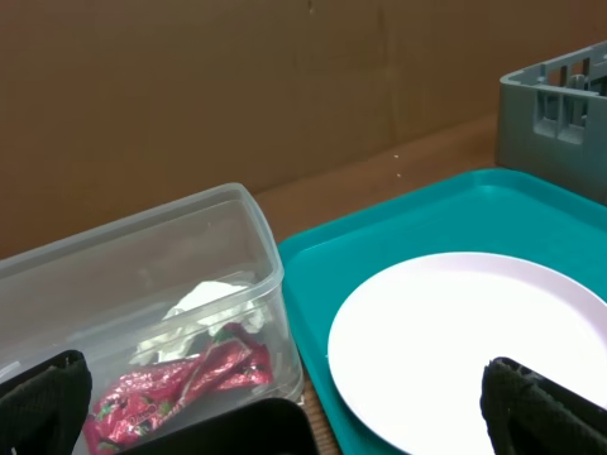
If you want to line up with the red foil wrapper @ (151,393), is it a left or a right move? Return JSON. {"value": "left"}
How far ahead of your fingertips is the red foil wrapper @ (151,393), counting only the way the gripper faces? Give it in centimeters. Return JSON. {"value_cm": 13.9}
